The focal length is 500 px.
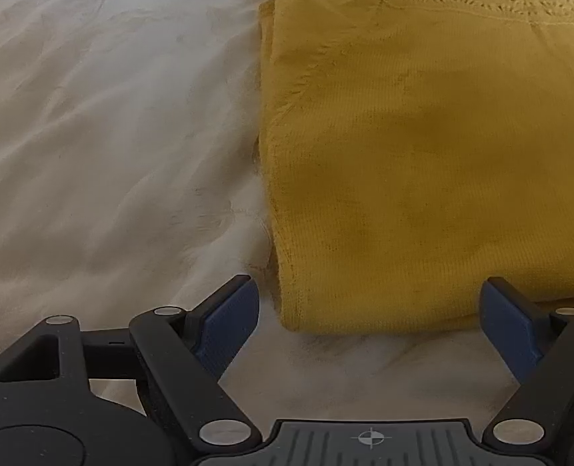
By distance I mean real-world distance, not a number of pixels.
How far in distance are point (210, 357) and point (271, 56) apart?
0.20 metres

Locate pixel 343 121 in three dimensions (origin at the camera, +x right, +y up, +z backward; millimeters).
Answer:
(27, 54, -236)

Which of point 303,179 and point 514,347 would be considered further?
point 303,179

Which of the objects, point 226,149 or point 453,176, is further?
point 226,149

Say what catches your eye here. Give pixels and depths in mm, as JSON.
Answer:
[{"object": "mustard-yellow knitted garment", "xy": [443, 141], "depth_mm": 228}, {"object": "white bedspread", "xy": [76, 47], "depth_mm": 333}]

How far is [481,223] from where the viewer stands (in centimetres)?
21.0

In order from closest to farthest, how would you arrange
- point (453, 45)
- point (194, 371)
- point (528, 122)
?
point (194, 371)
point (528, 122)
point (453, 45)

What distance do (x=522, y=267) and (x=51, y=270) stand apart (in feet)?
0.77

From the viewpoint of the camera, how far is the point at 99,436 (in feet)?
0.21

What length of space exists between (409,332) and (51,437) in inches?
6.79

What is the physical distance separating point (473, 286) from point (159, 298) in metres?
0.14

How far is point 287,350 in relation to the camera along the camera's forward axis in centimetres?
21.5

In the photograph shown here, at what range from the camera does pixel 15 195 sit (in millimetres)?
275

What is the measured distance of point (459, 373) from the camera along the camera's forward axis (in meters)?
0.20

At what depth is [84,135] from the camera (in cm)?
28.9

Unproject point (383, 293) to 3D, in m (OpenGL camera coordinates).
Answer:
(0.040, -0.026, -0.206)

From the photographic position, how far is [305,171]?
0.748ft

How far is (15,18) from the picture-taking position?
0.37 meters
